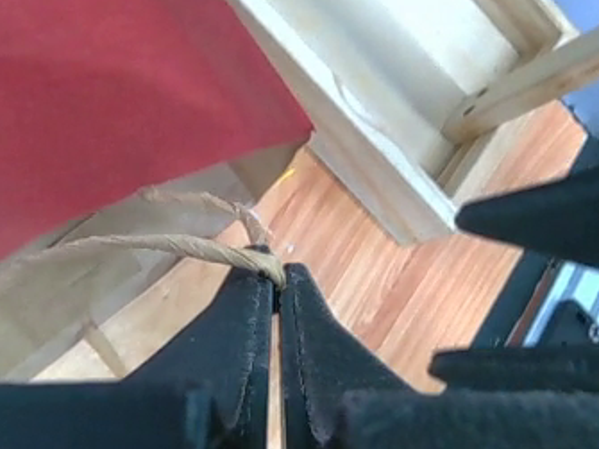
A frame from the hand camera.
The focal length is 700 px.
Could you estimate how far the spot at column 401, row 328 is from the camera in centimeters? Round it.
48 cm.

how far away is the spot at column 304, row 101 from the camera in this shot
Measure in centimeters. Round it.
44 cm.

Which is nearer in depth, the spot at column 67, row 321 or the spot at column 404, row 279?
The spot at column 67, row 321.

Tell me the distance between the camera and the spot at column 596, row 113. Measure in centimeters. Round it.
66 cm.

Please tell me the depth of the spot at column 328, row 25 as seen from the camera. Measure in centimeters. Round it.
50 cm.

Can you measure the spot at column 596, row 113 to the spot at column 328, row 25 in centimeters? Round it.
31 cm.

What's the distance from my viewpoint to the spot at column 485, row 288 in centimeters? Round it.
52 cm.

